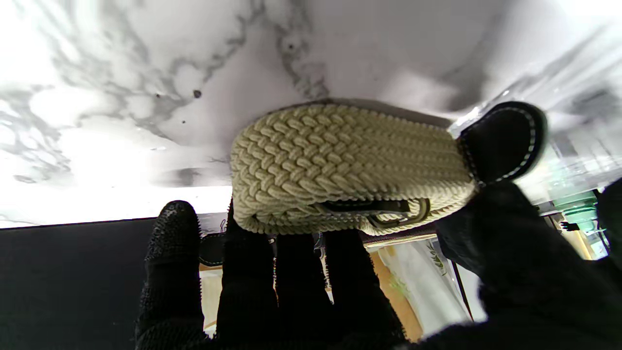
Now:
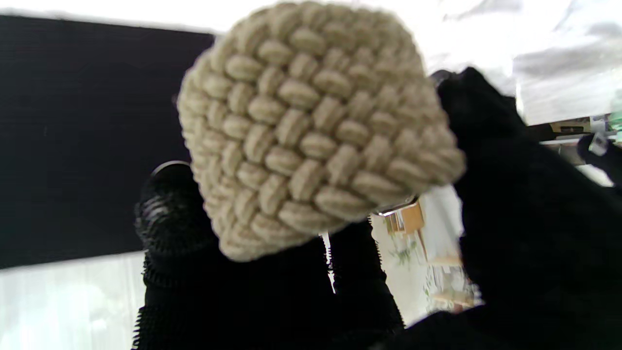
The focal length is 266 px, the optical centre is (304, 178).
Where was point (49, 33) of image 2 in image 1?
[25, 248]
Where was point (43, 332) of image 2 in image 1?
out of view
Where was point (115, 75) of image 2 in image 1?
[91, 280]
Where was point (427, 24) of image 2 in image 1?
hidden
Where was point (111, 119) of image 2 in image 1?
[79, 333]
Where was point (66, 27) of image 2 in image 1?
[44, 239]
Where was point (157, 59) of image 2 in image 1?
[137, 254]
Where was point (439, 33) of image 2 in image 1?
hidden
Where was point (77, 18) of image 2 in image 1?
[57, 226]
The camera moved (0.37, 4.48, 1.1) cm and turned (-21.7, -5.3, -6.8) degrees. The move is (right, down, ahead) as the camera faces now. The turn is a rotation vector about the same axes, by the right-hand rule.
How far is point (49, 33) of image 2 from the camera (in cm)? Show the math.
In image 1: (25, 248)
Lens distortion: too large to triangulate
Estimated depth ≈ 14.5 cm
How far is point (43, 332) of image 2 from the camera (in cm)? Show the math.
In image 1: out of view, so can't triangulate
Estimated depth ≈ 46.0 cm
